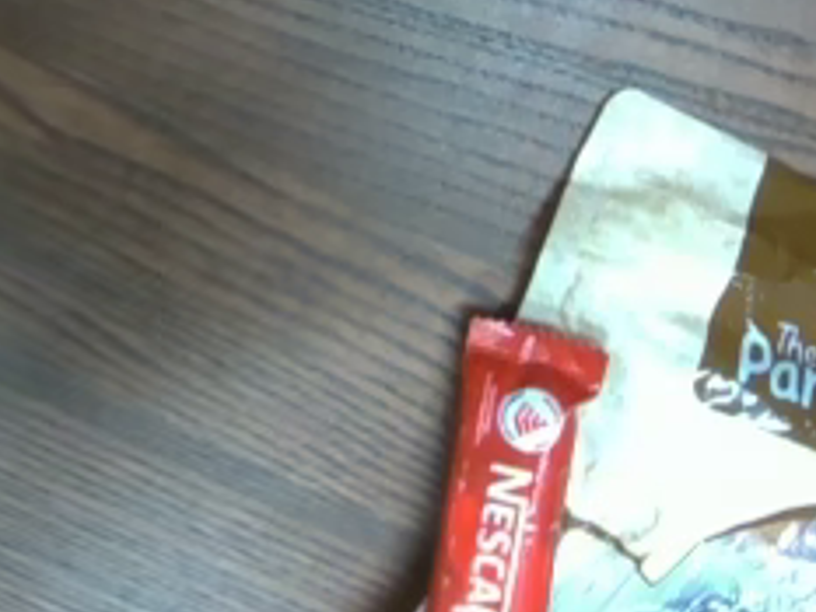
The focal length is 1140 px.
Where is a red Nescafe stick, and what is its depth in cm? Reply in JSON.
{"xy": [488, 557], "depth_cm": 27.4}
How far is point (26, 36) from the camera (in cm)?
27.6
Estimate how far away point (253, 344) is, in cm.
29.0
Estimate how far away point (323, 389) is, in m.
0.293
